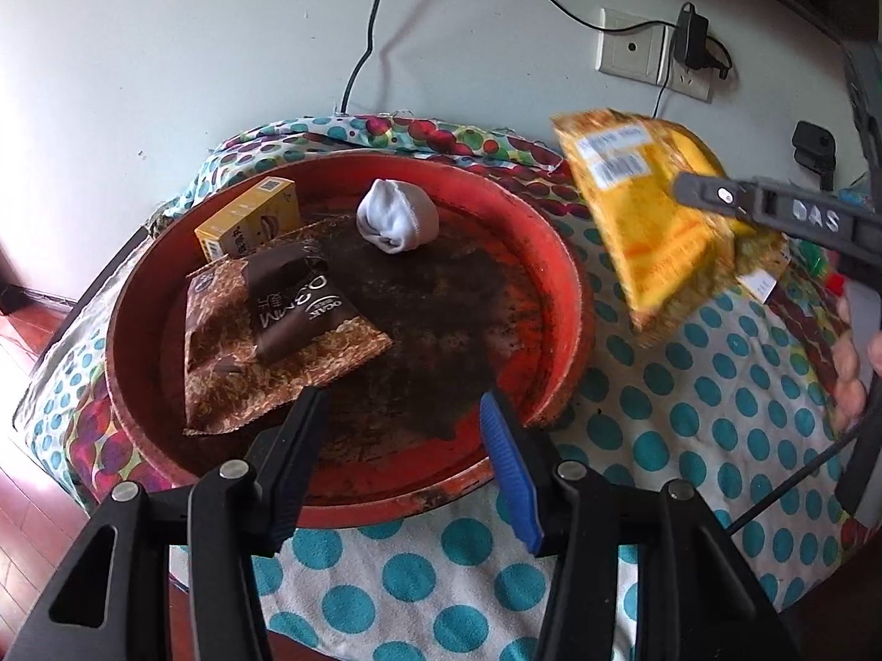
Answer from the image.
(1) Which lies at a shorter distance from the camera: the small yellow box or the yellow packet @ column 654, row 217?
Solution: yellow packet
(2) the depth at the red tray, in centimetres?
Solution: 24.2
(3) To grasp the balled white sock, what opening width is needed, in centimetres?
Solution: 6.2
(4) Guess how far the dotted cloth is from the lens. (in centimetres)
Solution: 18.4
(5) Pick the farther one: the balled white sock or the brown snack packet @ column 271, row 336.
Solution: balled white sock
